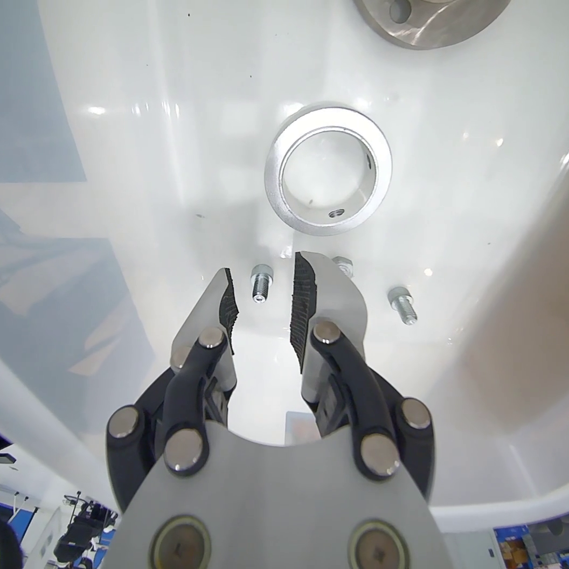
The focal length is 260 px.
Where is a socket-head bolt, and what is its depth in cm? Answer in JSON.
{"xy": [258, 283], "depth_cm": 14.2}
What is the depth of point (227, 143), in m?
0.108
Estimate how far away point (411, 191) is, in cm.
11.5
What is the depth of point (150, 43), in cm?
8.8
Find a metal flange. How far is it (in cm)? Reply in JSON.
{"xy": [427, 21], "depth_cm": 7.3}
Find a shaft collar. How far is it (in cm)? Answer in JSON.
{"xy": [327, 169], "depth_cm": 11.2}
